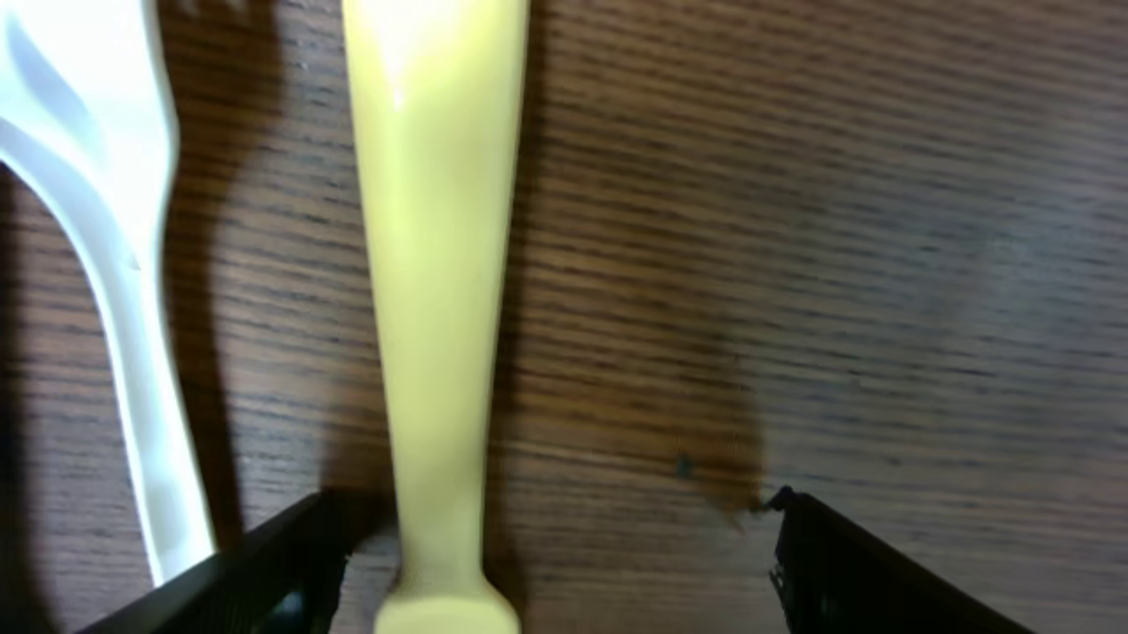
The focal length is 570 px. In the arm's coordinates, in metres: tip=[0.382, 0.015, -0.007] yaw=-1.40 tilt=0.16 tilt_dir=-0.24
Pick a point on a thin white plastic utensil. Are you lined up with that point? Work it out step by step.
Thin white plastic utensil: pixel (89, 117)
Where the gripper would land: (557, 504)
Gap right in the picture ≈ -0.055 m
Gap up in the picture ≈ 0.063 m
Picture right, in the arm's axes = (cos(yaw), sin(yaw)) = (cos(-1.40), sin(-1.40)) = (0.170, -0.985)
Picture up, in the arm's axes = (-sin(yaw), cos(yaw)) = (0.985, 0.170)
Move = gap right × picture right + gap up × picture up = -0.055 × (0.170, -0.985) + 0.063 × (0.985, 0.170) = (0.053, 0.065) m
New position = tip + move = (0.382, 0.015) + (0.053, 0.065) = (0.435, 0.080) m
Length of the move = √(0.053² + 0.065²) = 0.084 m
Lined up (within 0.02 m)? 0.084 ≥ 0.02, so no
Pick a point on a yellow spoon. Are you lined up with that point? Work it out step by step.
Yellow spoon: pixel (436, 50)
Where the gripper would land: (557, 504)
Gap right in the picture ≈ -0.015 m
Gap up in the picture ≈ 0.071 m
Picture right, in the arm's axes = (cos(yaw), sin(yaw)) = (cos(-1.40), sin(-1.40)) = (0.170, -0.985)
Picture up, in the arm's axes = (-sin(yaw), cos(yaw)) = (0.985, 0.170)
Move = gap right × picture right + gap up × picture up = -0.015 × (0.170, -0.985) + 0.071 × (0.985, 0.170) = (0.067, 0.027) m
New position = tip + move = (0.382, 0.015) + (0.067, 0.027) = (0.449, 0.042) m
Length of the move = √(0.067² + 0.027²) = 0.072 m
Lined up (within 0.02 m)? 0.072 ≥ 0.02, so no
